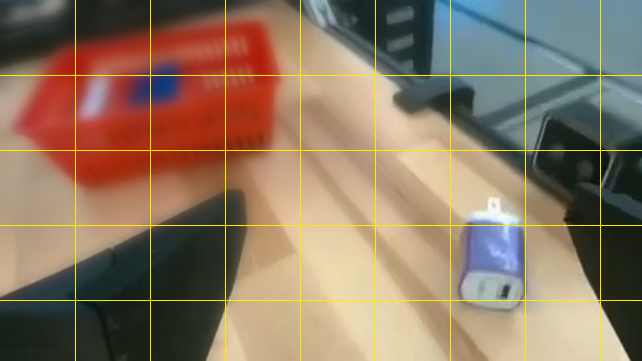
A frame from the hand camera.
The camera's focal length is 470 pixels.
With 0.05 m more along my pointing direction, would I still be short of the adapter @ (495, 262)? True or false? true
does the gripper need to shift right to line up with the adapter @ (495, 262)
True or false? true
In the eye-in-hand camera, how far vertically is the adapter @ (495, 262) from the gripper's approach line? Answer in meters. 0.072 down
